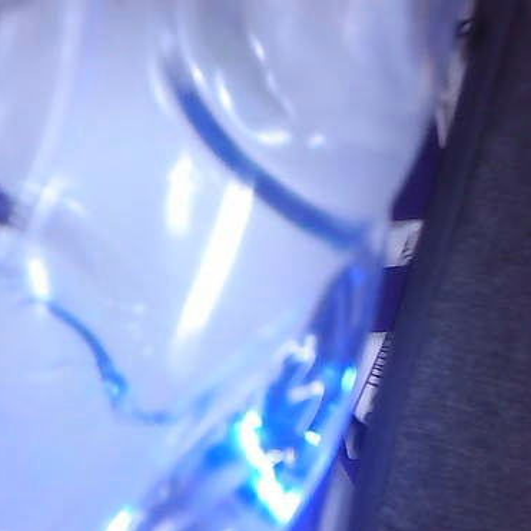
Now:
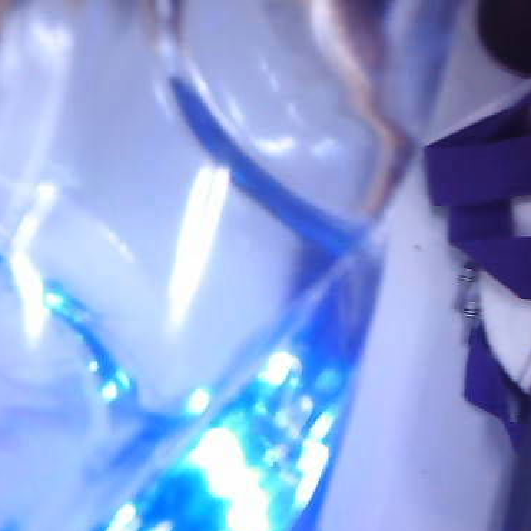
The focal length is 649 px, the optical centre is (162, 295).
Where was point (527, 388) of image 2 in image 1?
[361, 417]
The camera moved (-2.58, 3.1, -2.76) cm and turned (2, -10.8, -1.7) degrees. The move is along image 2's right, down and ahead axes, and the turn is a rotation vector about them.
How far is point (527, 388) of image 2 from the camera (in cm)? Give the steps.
In image 1: (361, 417)
Lens distortion: small
Without the rotation = (361, 417) rotated by (-2, 10.8, 1.7) degrees = (503, 460)
Disparity in y = 460 - 388 = 72 px
Pixels from centre = 460 - 295 = 165 px
Depth = (focal length × move down - pixels from centre × move ahead) / disparity = (649 × 3.1 - 165 × (-2.76)) / 72 = (2011.9 - (-455.4)) / 72 = 2467.3 / 72 = 34.3 cm
